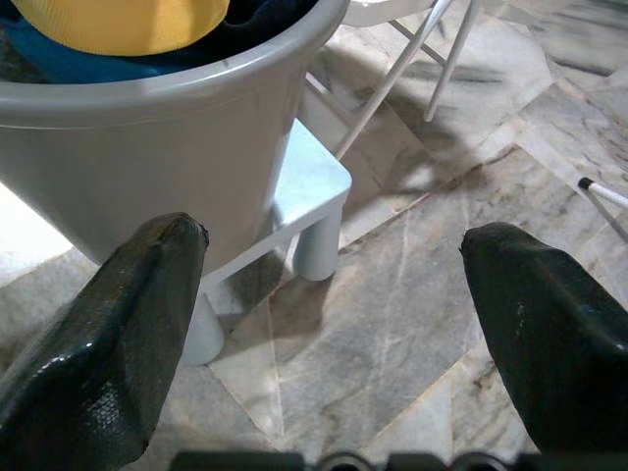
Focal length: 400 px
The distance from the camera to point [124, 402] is 6.2 cm.
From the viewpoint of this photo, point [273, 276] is 79.7 cm away.
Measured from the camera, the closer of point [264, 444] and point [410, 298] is point [264, 444].
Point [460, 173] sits 100.5 cm from the camera.
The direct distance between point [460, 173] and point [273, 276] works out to 55.0 cm.
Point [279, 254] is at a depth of 81.7 cm.
